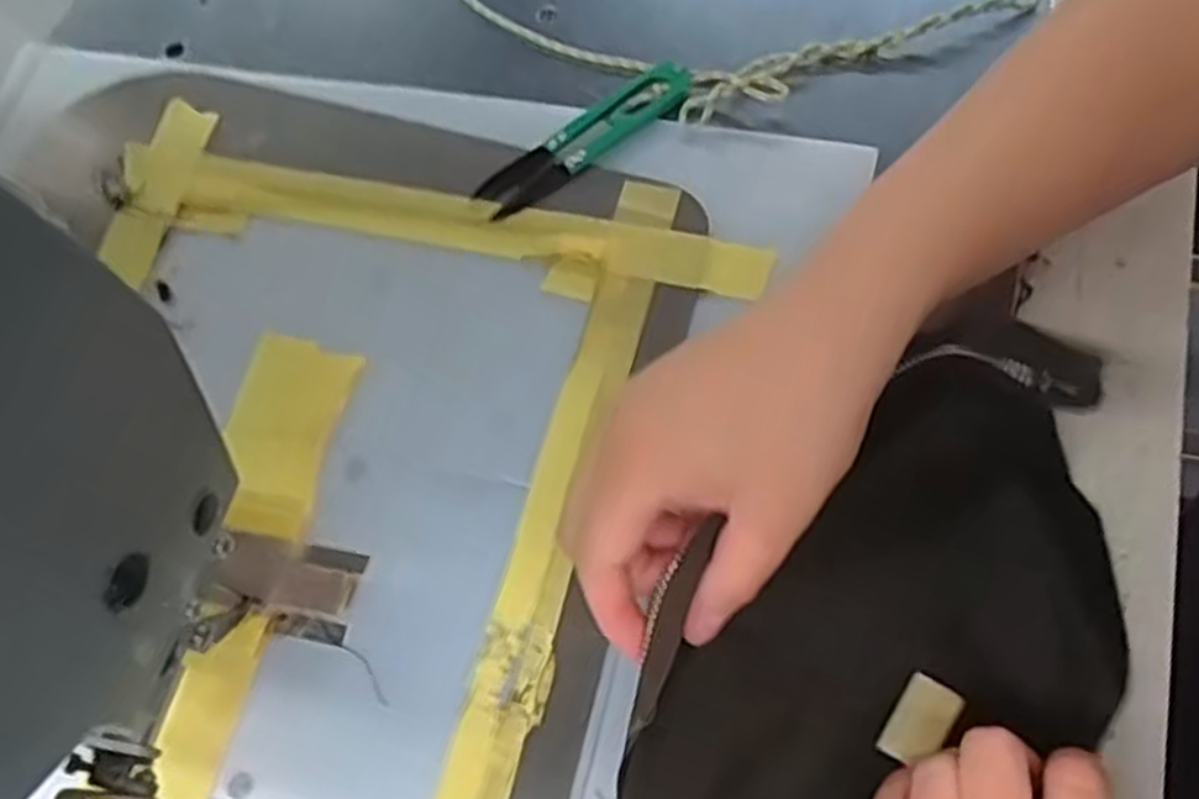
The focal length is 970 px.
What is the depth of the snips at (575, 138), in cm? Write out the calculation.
Edges: (491, 206), (691, 73)
True size ≈ 10.3 cm
Apparent size = √((691 − 491)² + (206 − 73)²) = 240 px
Depth = focal length × true size / apparent size = 970 × 10.3 / 240 = 41.6 cm
